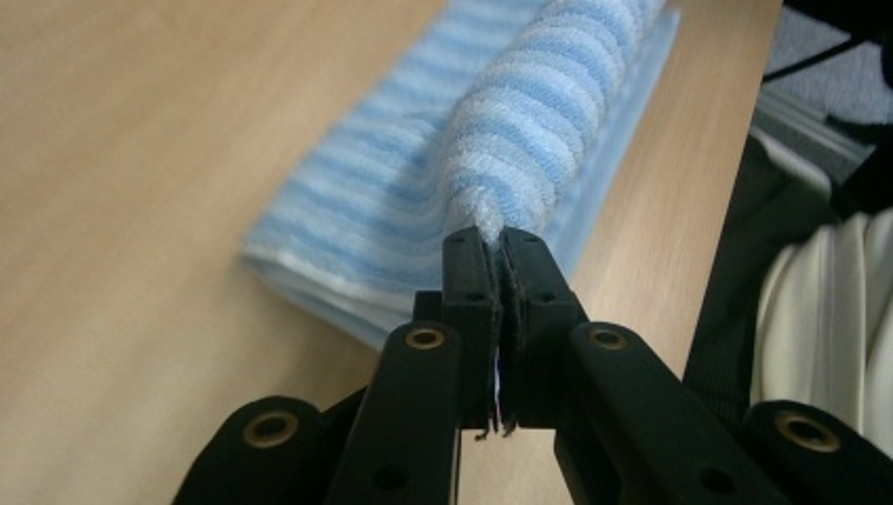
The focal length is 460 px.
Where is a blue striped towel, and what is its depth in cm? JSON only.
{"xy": [481, 142], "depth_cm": 15.9}
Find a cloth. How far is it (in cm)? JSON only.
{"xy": [822, 350], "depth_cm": 21.9}
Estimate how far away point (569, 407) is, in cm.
7.8
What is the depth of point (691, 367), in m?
0.239
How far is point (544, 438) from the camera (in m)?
0.182
